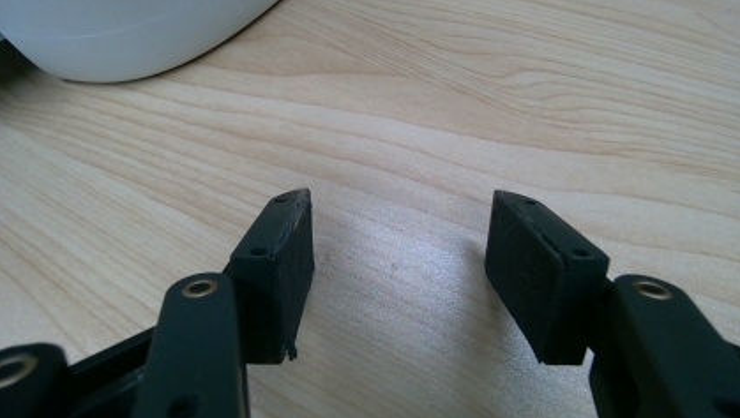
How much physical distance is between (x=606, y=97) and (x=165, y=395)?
0.161 meters

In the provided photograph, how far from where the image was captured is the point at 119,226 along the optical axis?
11.5cm

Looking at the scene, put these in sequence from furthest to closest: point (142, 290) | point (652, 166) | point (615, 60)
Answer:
point (615, 60)
point (652, 166)
point (142, 290)

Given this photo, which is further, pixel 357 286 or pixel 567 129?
pixel 567 129

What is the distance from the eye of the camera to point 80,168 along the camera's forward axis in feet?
0.409

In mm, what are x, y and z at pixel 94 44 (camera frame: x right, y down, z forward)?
(-90, -54, 125)

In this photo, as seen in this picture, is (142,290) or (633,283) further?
(142,290)

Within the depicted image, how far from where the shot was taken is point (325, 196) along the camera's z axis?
120 mm

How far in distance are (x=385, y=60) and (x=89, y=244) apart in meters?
0.118

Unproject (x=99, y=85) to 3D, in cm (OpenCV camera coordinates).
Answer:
(-10.1, -4.6, 14.3)

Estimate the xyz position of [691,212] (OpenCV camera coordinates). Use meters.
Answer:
(0.100, 0.001, 0.118)

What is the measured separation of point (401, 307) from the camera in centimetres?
10.3

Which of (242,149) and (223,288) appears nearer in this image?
(223,288)

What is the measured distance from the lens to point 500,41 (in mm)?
156

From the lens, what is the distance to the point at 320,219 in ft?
0.381

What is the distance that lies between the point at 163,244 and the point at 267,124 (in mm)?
52

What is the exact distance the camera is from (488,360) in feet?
0.317

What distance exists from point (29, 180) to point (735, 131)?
239 millimetres

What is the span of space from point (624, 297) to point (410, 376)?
5.2 cm

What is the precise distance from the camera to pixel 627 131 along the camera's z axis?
0.134 m

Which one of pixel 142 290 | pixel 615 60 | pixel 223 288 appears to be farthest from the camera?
pixel 615 60

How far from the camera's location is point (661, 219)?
0.117 metres
